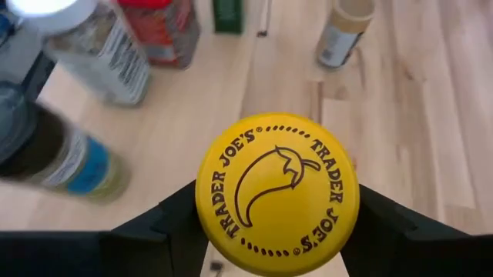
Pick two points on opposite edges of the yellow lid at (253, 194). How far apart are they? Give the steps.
Physical span ≈ 4.7 cm
Edge pixels: (196, 194), (359, 194)
Span in the image = 359 - 196 = 163 px
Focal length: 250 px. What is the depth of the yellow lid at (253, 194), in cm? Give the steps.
Distance from the camera = focal length * physical span / span in the image = 250 * 4.7 / 163 = 7.2 cm
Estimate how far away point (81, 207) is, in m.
0.201
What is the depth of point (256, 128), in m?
0.077
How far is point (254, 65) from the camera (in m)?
0.441
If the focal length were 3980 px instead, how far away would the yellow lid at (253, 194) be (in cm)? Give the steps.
Distance from the camera = focal length * physical span / span in the image = 3980 * 4.7 / 163 = 114.8 cm
